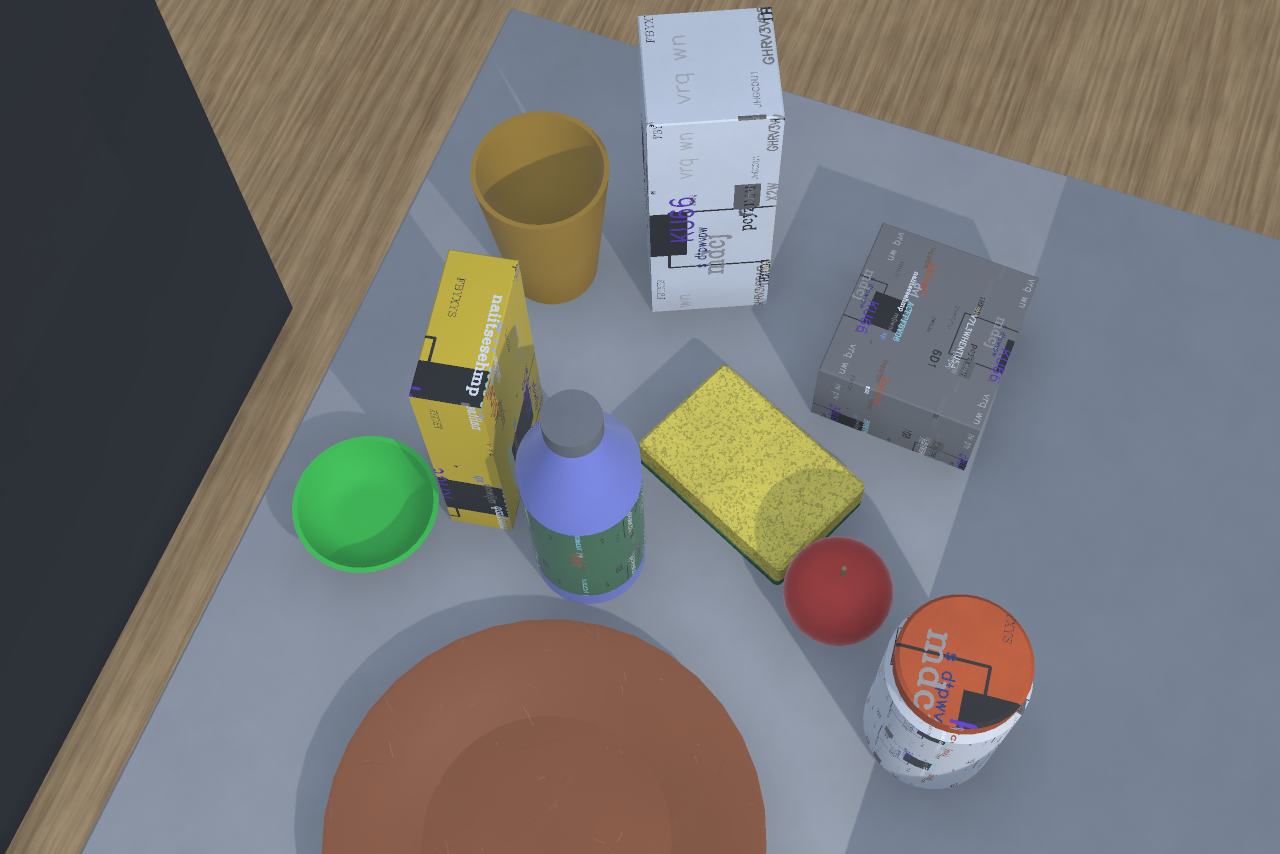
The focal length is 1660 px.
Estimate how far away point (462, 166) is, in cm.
105.6
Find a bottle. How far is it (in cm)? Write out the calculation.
Pixel: (583, 499)
Endpoints: (523, 508), (642, 484)
Size in pixels = √((642 − 523)² + (508 − 484)²) = 121 px
True size ≈ 6.0 cm
Distance from the camera = focal length × true size ÷ size in pixels = 1660 × 6.0 ÷ 121 = 82.3 cm
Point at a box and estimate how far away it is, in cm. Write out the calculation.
Pixel: (710, 155)
Endpoints: (643, 161), (780, 156)
Size in pixels = √((780 − 643)² + (161 − 156)²) = 137 px
True size ≈ 7.1 cm
Distance from the camera = focal length × true size ÷ size in pixels = 1660 × 7.1 ÷ 137 = 86.0 cm
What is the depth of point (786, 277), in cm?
101.8
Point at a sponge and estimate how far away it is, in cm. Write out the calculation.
Pixel: (750, 472)
Endpoints: (678, 406), (822, 537)
Size in pixels = √((822 − 678)² + (537 − 406)²) = 195 px
True size ≈ 11.2 cm
Distance from the camera = focal length × true size ÷ size in pixels = 1660 × 11.2 ÷ 195 = 95.3 cm
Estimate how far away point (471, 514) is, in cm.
94.1
